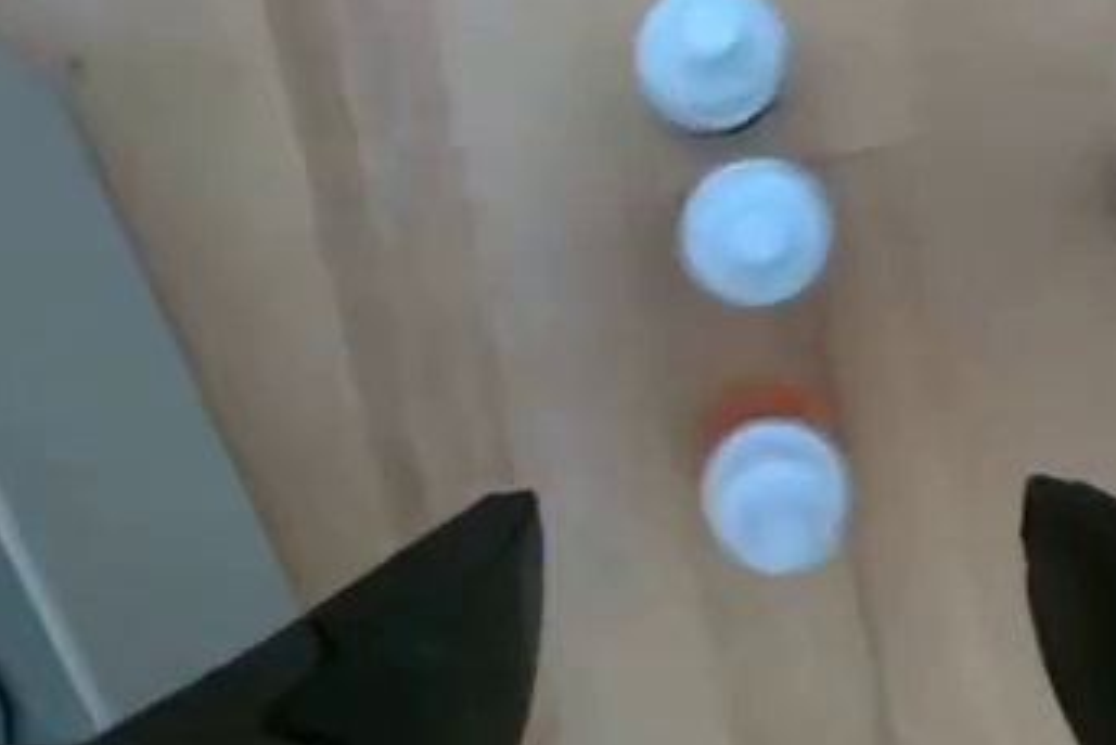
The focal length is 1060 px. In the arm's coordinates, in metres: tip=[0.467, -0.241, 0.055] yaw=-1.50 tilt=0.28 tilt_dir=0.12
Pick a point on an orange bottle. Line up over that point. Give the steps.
Orange bottle: at (769, 486)
Where the gripper would land: (768, 486)
Error right in the image: about 0.000 m
Error up in the image: about 0.001 m
Image right, in the arm's axes = (cos(yaw), sin(yaw)) = (cos(-1.50), sin(-1.50)) = (0.071, -0.997)
Image up, in the arm's axes = (-sin(yaw), cos(yaw)) = (0.997, 0.071)
Move = error right * image right + error up * image up = 0.000 * (0.071, -0.997) + 0.001 * (0.997, 0.071) = (0.001, 0.000) m
Goal = tip + move = (0.467, -0.241) + (0.001, 0.000) = (0.468, -0.241) m
Distance to move = sqrt(0.001^2 + 0.000^2) = 0.001 m
Lined up before moving (within 0.02 m)? 0.001 < 0.02, so yes
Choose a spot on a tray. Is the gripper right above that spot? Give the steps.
Tray: at (56, 349)
Where the gripper would land: (768, 486)
Error right in the image: about -0.088 m
Error up in the image: about 0.015 m
Image right, in the arm's axes = (cos(yaw), sin(yaw)) = (cos(-1.50), sin(-1.50)) = (0.071, -0.997)
Image up, in the arm's axes = (-sin(yaw), cos(yaw)) = (0.997, 0.071)
Move = error right * image right + error up * image up = -0.088 * (0.071, -0.997) + 0.015 * (0.997, 0.071) = (0.009, 0.089) m
Goal = tip + move = (0.467, -0.241) + (0.009, 0.089) = (0.476, -0.152) m
Distance to move = sqrt(0.009^2 + 0.089^2) = 0.089 m
Lined up (within 0.02 m)? 0.089 >= 0.02, so no
